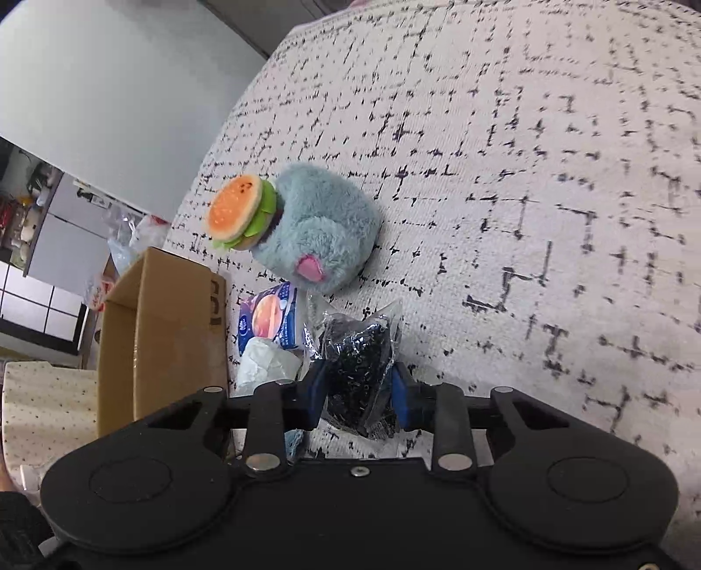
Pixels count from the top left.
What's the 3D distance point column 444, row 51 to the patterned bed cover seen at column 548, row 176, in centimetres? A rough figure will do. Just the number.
19

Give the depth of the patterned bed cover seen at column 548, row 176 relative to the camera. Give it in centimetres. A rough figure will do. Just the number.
17

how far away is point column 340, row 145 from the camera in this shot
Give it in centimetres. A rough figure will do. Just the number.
29

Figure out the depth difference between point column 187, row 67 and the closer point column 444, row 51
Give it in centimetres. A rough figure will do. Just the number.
78

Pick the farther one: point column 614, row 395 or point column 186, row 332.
point column 186, row 332

